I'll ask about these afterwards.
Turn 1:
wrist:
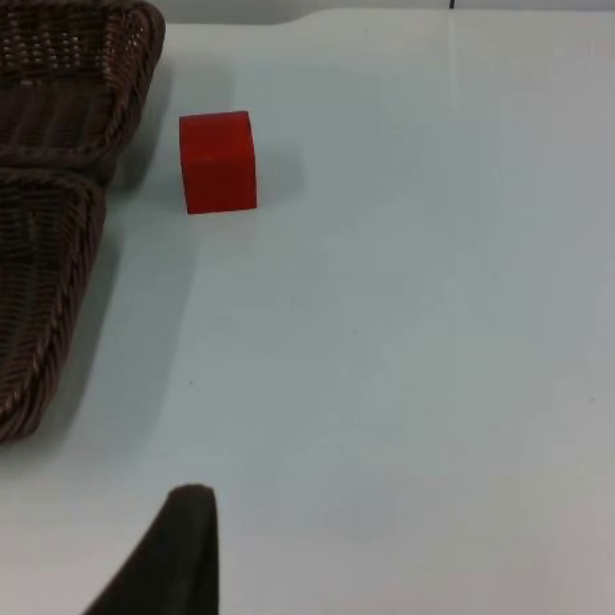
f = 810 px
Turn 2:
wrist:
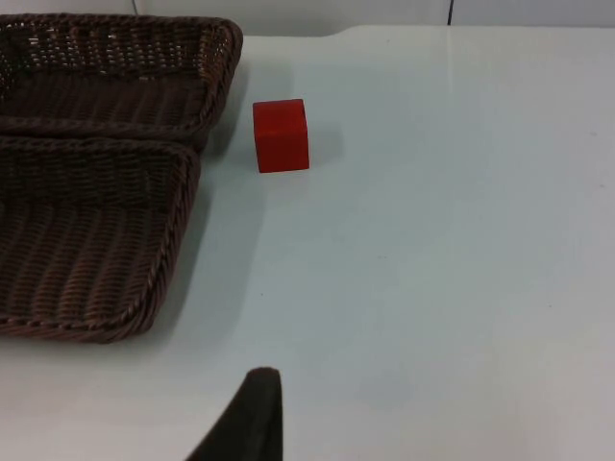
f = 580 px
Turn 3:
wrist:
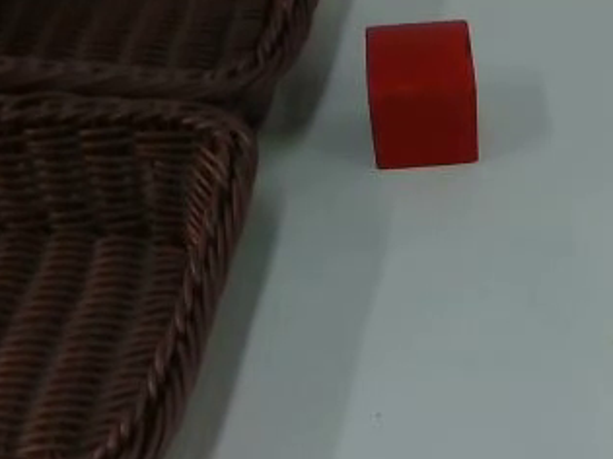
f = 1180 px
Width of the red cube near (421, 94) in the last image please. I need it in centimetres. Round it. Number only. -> 5
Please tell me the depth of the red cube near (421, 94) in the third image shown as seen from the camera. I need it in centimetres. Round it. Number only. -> 54
